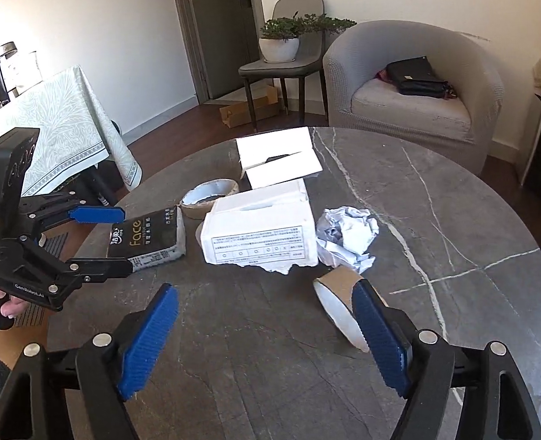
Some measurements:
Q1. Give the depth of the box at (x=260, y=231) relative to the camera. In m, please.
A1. About 0.17 metres

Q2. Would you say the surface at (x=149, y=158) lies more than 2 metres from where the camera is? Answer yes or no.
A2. No

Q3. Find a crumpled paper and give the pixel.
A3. (x=346, y=232)

